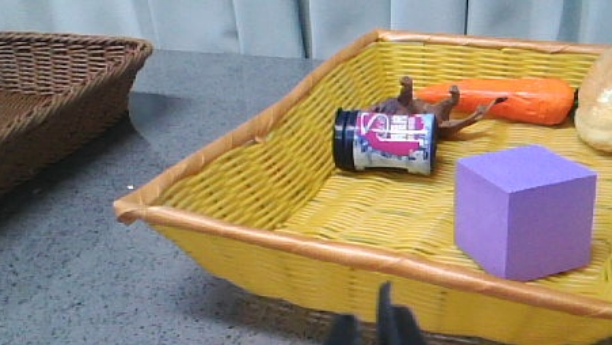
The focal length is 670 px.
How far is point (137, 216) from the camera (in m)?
0.351
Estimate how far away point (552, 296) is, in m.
0.291
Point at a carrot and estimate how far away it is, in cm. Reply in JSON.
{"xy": [542, 101], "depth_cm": 58.9}
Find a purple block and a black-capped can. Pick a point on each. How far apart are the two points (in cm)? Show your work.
Purple block: pixel (523, 198), depth ≈ 37.0 cm
Black-capped can: pixel (372, 140), depth ≈ 50.9 cm
Difference in the image plane ≈ 9.1 cm
Depth difference = 50.9 - 37.0 = 13.9 cm
Distance = √(difference in the image plane² + depth difference²) = √(9.1² + 13.9²) = 16.6 cm
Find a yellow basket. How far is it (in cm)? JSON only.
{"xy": [246, 189], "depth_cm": 44.7}
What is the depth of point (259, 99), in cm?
70.5
